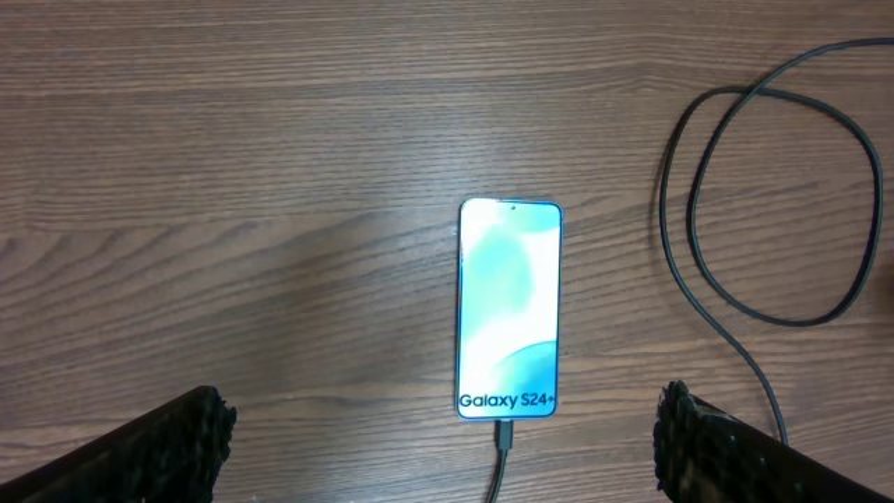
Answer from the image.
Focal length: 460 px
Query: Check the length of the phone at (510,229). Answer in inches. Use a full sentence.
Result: Taking its longest dimension, the phone at (510,229) measures about 6.2 inches.
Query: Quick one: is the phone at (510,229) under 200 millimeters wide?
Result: Yes
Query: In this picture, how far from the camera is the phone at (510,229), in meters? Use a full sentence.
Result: Looking through the camera, the phone at (510,229) is about 0.329 meters away.
